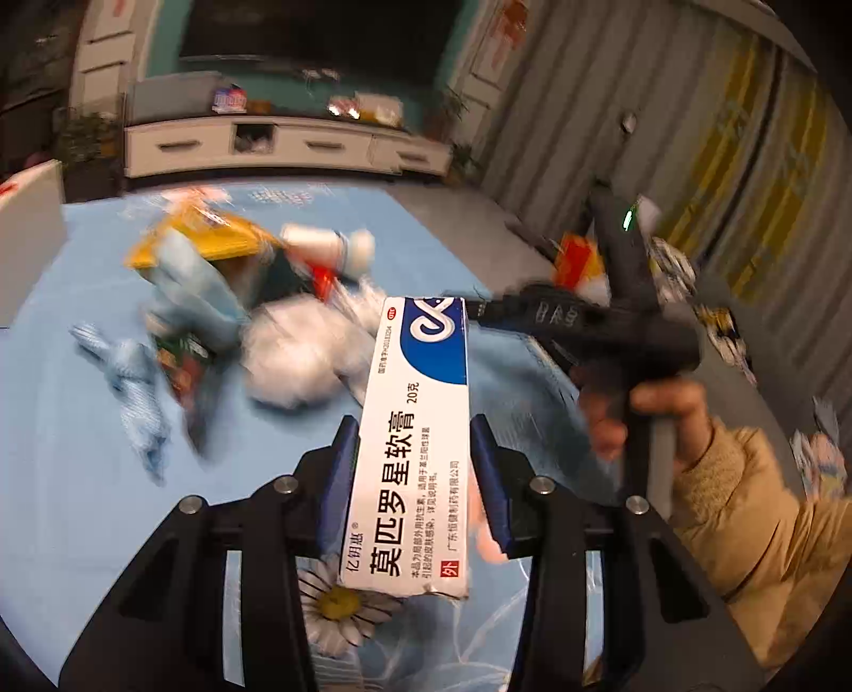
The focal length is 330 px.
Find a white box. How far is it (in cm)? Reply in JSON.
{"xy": [406, 522], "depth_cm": 8.9}
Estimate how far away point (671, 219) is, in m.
1.364
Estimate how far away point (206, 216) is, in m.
0.184
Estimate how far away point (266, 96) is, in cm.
136.0
